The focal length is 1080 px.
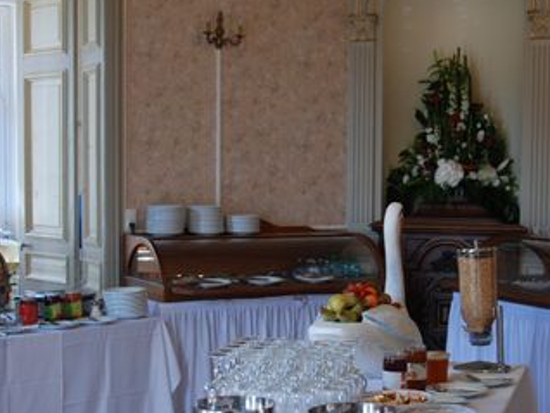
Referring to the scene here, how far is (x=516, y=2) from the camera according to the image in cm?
750

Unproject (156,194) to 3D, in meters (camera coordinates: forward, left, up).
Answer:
(6.92, 0.76, 0.08)

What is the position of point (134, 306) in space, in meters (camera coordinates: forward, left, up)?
(5.56, 0.73, -0.52)

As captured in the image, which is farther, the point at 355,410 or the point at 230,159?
the point at 230,159

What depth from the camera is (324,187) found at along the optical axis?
7368 millimetres

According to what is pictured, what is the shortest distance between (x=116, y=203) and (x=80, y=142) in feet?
1.87

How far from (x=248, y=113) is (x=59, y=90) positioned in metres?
1.28

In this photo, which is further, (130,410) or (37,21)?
(37,21)

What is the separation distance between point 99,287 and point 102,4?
1.77 meters

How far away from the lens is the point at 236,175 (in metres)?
7.13

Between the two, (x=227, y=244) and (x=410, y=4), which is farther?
(x=410, y=4)

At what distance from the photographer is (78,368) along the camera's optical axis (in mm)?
5200

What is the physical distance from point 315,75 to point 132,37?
129 centimetres

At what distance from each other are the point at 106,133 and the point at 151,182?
0.43 meters

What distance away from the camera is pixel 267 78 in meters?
7.19

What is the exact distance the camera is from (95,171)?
686 centimetres

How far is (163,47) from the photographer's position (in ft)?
22.6

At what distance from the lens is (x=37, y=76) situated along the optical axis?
7.52 meters

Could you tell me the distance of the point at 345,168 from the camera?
7399 mm

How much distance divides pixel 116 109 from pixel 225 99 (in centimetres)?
75

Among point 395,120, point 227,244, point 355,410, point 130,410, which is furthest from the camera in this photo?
point 395,120

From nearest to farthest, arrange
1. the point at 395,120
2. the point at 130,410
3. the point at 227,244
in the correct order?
the point at 130,410, the point at 227,244, the point at 395,120

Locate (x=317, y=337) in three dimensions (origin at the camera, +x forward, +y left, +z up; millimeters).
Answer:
(3717, -147, -456)
